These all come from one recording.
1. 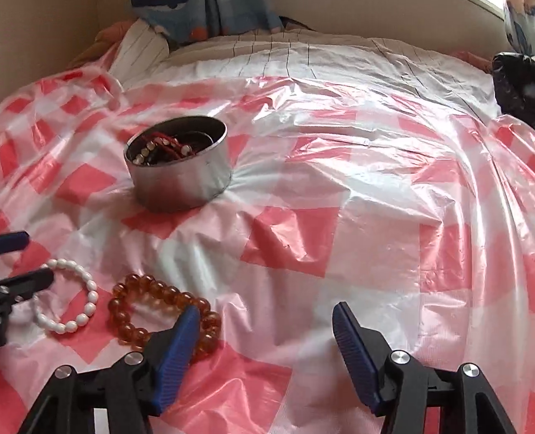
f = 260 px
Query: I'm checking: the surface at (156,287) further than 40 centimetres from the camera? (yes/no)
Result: No.
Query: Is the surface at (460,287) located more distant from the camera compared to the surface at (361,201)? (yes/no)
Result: No.
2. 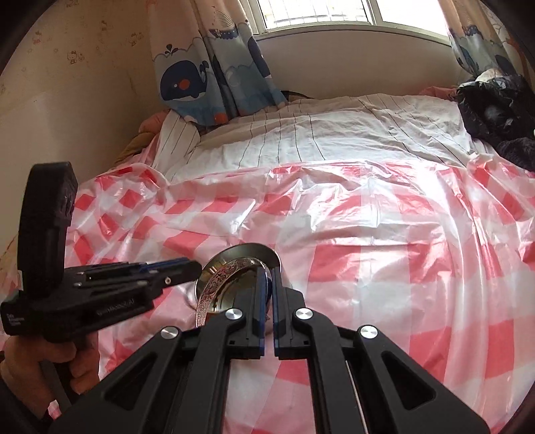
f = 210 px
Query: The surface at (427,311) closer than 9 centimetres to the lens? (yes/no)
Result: No.
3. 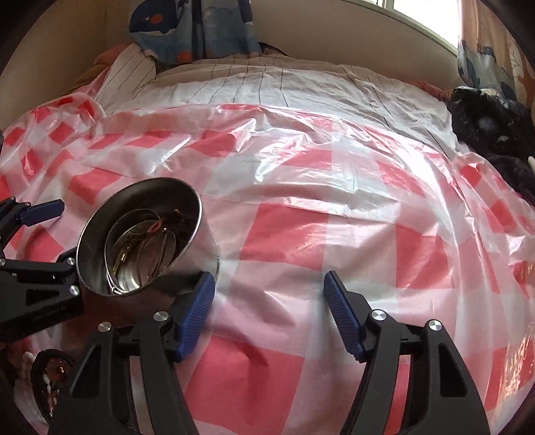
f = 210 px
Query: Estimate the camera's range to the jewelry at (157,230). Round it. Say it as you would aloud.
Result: Fourteen centimetres.
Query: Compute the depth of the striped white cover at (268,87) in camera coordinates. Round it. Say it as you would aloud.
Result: Forty-four centimetres.
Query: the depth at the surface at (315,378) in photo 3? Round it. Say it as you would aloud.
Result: Eight centimetres.
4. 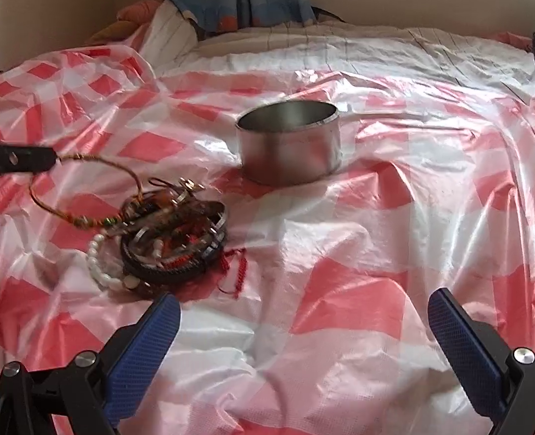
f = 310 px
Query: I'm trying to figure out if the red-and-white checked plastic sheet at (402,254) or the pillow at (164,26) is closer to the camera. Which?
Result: The red-and-white checked plastic sheet.
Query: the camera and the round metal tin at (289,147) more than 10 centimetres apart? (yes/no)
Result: Yes.
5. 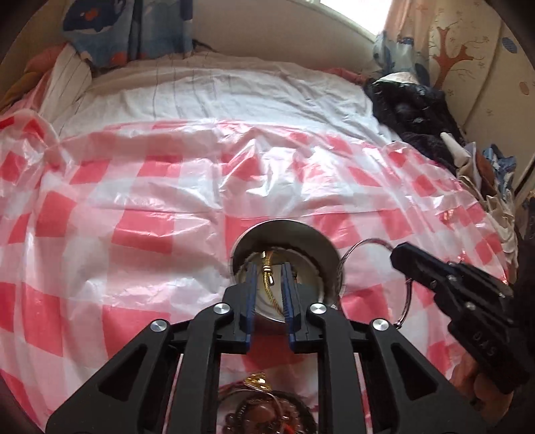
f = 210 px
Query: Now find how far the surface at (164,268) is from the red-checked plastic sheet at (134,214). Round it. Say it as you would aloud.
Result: Seven centimetres.
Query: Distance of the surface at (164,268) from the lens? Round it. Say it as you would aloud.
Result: Sixteen centimetres.
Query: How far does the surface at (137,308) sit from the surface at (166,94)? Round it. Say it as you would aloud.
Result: Fifty centimetres.
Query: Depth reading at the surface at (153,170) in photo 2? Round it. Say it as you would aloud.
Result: Fifty-three centimetres.
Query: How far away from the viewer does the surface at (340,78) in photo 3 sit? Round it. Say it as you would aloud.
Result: Fifty centimetres.
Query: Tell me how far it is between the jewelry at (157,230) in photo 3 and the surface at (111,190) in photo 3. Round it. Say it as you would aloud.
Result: Eight centimetres.
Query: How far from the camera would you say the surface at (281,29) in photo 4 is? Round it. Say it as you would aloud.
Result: Eighty-four centimetres.
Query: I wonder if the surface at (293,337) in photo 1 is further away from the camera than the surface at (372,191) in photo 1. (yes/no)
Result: No.
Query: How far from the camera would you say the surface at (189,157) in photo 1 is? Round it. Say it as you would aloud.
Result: Eighteen centimetres.
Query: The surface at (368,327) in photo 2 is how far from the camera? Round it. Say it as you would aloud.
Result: Seven centimetres.
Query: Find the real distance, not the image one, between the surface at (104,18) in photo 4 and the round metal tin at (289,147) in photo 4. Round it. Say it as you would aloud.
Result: One hundred twenty-five centimetres.
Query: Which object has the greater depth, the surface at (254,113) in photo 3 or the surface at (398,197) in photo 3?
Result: The surface at (254,113) in photo 3.
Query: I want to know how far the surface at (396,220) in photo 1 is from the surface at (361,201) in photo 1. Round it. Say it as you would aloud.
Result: Three centimetres.
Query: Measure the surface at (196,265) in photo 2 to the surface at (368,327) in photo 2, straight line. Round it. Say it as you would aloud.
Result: Fifteen centimetres.
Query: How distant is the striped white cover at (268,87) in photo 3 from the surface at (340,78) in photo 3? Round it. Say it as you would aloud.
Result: Twenty-six centimetres.
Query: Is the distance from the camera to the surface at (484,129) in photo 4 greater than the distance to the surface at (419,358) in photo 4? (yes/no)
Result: Yes.
